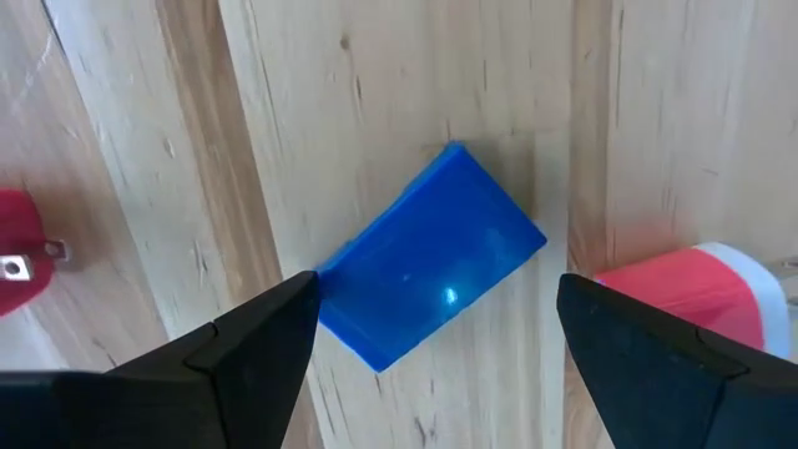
### Before grasping the blue block seen at [429, 255], what lateral and vertical alignment move is needed?
Slide 0.1 inches to the left and 0.5 inches up.

